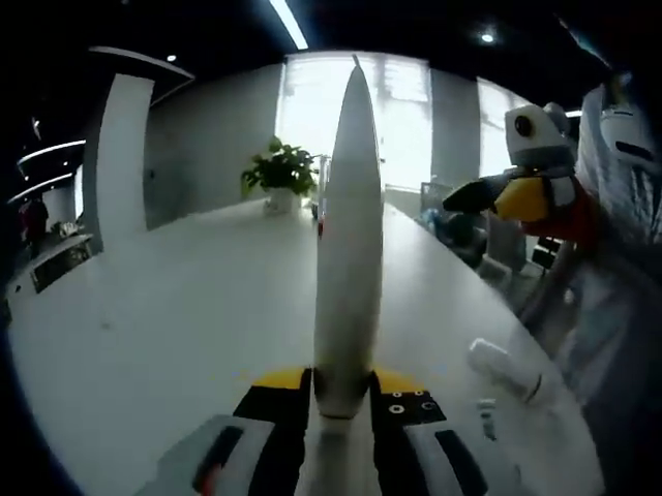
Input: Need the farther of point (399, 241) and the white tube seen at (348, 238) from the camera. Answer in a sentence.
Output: Comparing how far point (399, 241) and the white tube seen at (348, 238) are from the camera, the farther is point (399, 241).
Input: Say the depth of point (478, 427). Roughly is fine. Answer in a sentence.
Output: The camera sees point (478, 427) at a depth of 11 cm.
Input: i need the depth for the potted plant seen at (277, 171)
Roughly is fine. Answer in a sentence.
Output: Looking through the camera, the potted plant seen at (277, 171) is about 85 cm away.
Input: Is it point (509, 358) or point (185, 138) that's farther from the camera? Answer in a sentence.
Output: In terms of distance to the camera, between point (509, 358) and point (185, 138) the larger belongs to point (185, 138).
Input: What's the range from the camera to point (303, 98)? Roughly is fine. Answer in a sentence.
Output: From the viewpoint of this photo, point (303, 98) is 178 cm away.
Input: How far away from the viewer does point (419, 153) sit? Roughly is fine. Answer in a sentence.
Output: The camera is separated from point (419, 153) by 214 cm.
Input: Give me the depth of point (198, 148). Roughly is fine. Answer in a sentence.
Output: Point (198, 148) lies at roughly 179 cm from the camera.
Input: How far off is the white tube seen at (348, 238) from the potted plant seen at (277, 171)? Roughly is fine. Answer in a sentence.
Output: The Euclidean distance from the potted plant seen at (277, 171) to the white tube seen at (348, 238) measures 92 cm.
